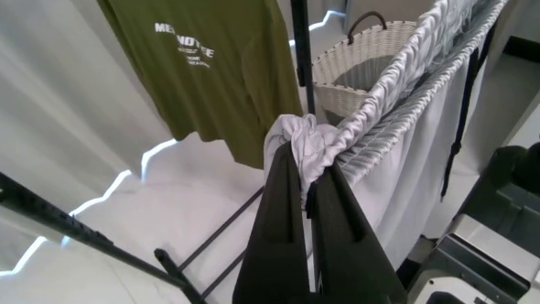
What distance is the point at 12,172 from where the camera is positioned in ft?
3.537

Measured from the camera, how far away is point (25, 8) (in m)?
0.879

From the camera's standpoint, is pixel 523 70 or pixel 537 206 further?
pixel 523 70

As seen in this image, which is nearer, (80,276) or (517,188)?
(517,188)

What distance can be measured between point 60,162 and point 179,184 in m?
0.468

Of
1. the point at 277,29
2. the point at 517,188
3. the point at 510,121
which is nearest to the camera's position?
the point at 277,29

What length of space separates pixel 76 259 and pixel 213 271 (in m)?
0.602

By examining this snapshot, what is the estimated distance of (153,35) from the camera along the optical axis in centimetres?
58.9

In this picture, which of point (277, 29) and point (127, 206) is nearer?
point (277, 29)

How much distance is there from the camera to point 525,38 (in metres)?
1.401

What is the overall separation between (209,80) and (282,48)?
7.87 inches

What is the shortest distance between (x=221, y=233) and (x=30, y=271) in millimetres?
808

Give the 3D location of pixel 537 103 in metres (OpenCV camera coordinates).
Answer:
(0.758, -0.136, 0.827)

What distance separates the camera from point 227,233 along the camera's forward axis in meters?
1.177

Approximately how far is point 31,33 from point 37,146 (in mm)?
407

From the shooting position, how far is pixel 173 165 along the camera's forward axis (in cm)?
143.3

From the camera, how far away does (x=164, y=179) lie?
4.577 ft

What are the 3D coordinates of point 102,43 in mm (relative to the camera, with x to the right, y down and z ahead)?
(-596, -385, 1067)

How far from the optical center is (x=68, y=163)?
3.972 ft

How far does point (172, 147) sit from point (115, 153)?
26.2 centimetres

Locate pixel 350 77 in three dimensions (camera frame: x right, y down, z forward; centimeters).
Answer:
(31.7, -29.4, 118.0)

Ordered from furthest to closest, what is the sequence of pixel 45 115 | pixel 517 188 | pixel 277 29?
pixel 45 115 → pixel 517 188 → pixel 277 29

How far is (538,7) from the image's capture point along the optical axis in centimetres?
130.2
